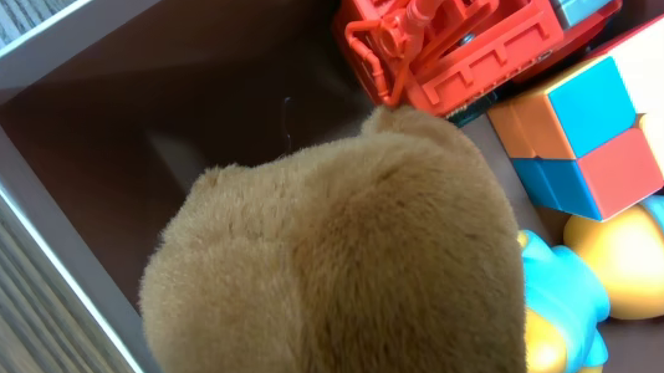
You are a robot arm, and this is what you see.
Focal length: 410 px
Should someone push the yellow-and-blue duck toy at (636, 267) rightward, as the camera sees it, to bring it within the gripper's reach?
no
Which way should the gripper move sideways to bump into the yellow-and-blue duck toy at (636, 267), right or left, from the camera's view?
right
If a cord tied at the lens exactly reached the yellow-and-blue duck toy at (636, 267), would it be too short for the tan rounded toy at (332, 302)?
no
